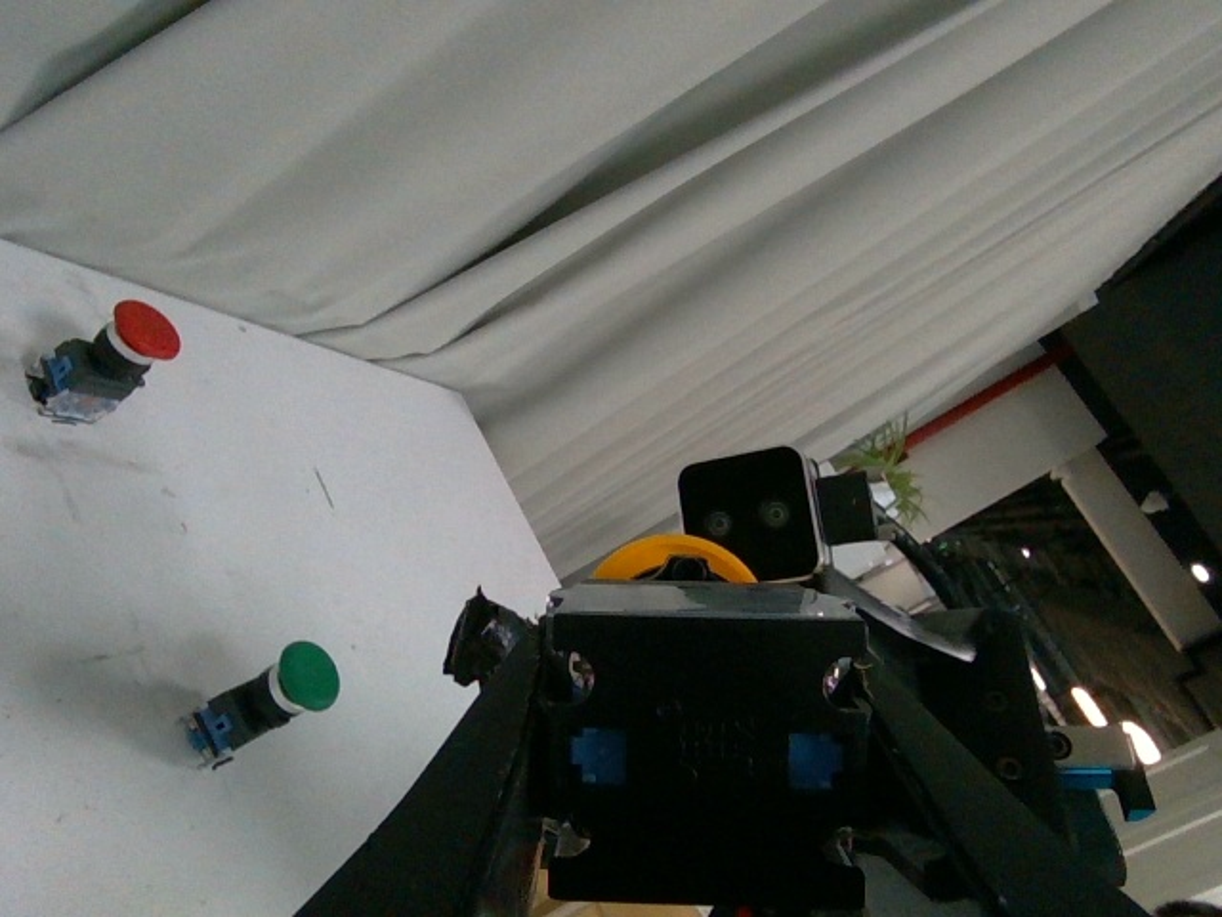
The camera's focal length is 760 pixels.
Along the camera's axes, how far is it from the red button at (142, 325) to the green button at (308, 669) in each of left/right, up/down and forward/back? In inches, please.
=> right 4.0 inches, down 7.2 inches, back 1.0 inches
So the gripper opens to 3 inches. Is the green button at (308, 669) too wide for it?
=> no
